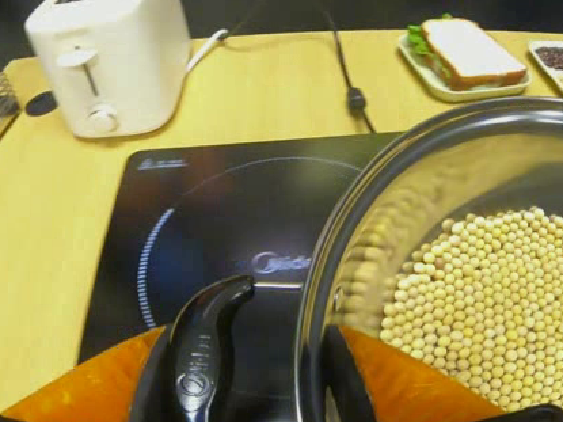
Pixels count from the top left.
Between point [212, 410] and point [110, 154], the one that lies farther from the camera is point [110, 154].
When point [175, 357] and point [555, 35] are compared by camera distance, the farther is point [555, 35].
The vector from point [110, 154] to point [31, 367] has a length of 25 cm.
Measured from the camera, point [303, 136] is 42 cm away.
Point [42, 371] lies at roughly 25 cm from the camera.
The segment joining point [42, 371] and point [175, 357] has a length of 20 cm.
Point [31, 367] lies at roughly 25 cm from the camera.
